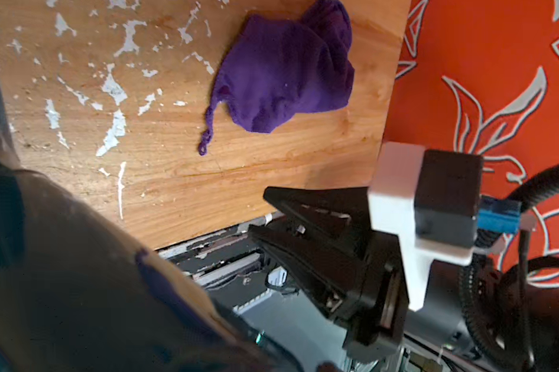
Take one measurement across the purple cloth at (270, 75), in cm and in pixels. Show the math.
True span ≈ 12.1 cm
Opposite edges: (250, 16), (286, 121)
Span in pixels = √((286 − 250)² + (121 − 16)²) = 111 px
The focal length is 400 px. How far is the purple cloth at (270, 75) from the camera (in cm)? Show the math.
Distance = focal length × true span / span in pixels = 400 × 12.1 / 111 = 43.6 cm
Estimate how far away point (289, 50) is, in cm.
44.6
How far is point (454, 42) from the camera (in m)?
0.765
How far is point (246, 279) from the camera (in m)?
0.523
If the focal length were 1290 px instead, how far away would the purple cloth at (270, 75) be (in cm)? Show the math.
Distance = focal length × true span / span in pixels = 1290 × 12.1 / 111 = 140.6 cm
